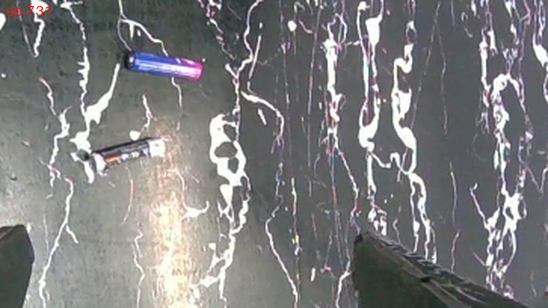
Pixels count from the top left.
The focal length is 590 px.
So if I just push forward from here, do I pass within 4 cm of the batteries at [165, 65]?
No
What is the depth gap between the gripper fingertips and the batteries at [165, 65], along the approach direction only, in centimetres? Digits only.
16.6
